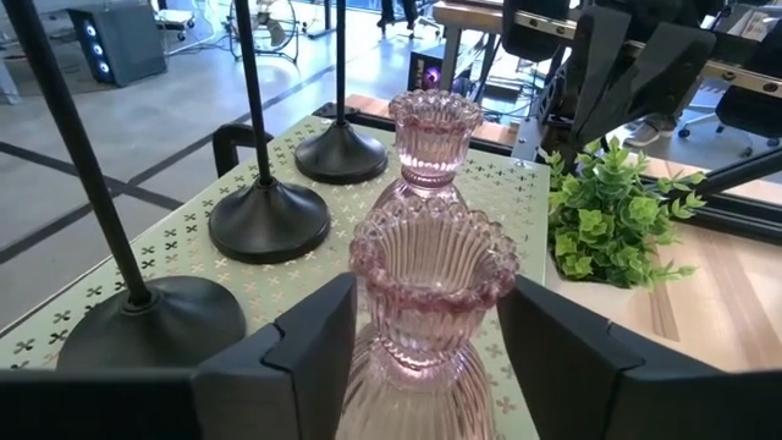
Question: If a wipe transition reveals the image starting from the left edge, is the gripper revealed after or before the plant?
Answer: before

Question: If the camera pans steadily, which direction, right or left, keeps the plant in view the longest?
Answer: right

